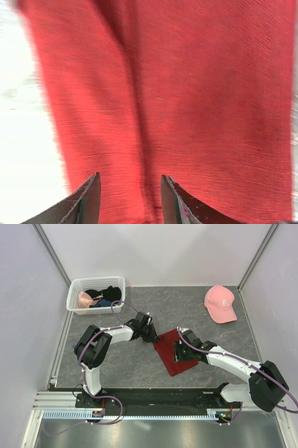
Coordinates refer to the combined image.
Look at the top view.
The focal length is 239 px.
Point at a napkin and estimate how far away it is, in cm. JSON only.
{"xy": [183, 91], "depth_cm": 16.7}
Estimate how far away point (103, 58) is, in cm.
17.2
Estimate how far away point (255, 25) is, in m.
0.143
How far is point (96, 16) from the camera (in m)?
0.162
